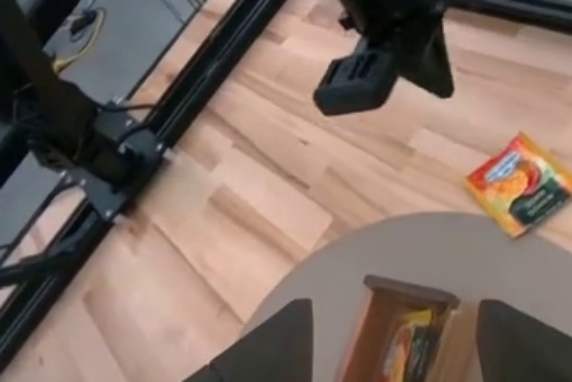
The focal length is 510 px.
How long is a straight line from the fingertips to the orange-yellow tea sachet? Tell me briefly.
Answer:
It's 32.4 cm.
